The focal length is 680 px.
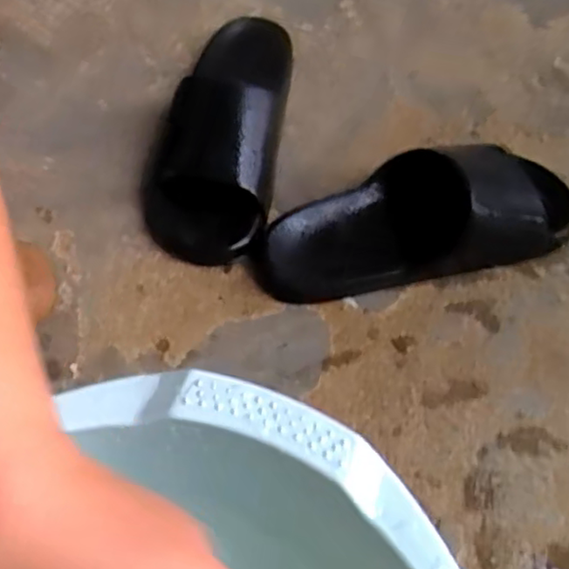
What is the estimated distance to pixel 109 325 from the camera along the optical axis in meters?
0.52

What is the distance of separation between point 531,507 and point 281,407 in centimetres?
23.7

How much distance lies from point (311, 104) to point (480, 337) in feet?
0.89

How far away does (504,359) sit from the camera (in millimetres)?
523

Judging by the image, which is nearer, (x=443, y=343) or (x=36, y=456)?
(x=36, y=456)

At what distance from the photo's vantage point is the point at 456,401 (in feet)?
1.66

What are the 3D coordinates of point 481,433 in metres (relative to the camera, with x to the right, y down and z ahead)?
(0.143, 0.108, 0.494)

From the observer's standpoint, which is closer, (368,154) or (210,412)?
(210,412)

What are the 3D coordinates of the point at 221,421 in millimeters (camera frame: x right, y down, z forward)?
(-31, 67, 329)

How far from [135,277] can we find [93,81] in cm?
22.2

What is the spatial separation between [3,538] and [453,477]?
1.131ft

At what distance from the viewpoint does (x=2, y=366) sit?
0.24 m

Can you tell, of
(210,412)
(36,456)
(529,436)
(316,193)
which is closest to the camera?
(36,456)

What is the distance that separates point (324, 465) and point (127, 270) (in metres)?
0.28

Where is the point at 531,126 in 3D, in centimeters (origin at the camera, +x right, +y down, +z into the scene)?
(22.7, -14.5, 63.2)

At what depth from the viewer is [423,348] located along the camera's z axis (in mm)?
523

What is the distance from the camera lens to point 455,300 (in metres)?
0.54

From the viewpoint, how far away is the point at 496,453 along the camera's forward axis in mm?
487

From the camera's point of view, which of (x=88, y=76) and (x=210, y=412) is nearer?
(x=210, y=412)

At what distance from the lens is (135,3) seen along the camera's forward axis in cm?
69.2

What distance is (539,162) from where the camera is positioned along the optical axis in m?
0.61

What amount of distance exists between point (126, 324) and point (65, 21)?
342 millimetres

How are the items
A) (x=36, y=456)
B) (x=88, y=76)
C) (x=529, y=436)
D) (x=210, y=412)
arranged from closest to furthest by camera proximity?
(x=36, y=456), (x=210, y=412), (x=529, y=436), (x=88, y=76)
